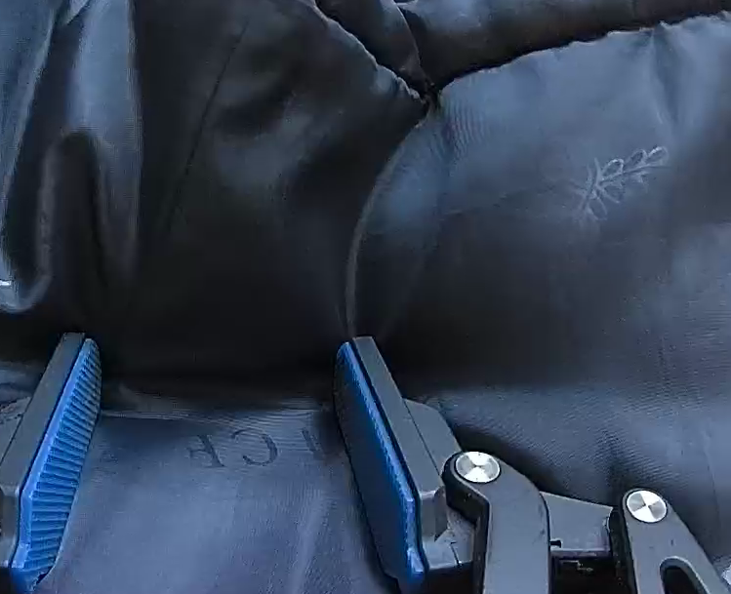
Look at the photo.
In this picture, how far from the camera is the surface at x=579, y=131 in centimetres?
=> 12.0 centimeters.
What distance separates the surface at x=596, y=427 from the camera in centimetres?
=> 10.3 centimeters.
Does the surface at x=345, y=239 fall at a range of less than 7.9 centimeters from the camera?
=> No.
dist the surface at x=602, y=30 to the surface at x=345, y=239 in centimetres?
=> 8.1 centimeters.
Tell me how far into the scene the surface at x=234, y=213 sits, measured from the camera. Report lengths in centimetres.
=> 11.0 centimeters.
Could you estimate how far the surface at x=230, y=254 is from the camera in centimetres?
=> 11.1 centimeters.
What's the distance to the surface at x=602, y=30 from the camera position in centimetres?
=> 12.8 centimeters.
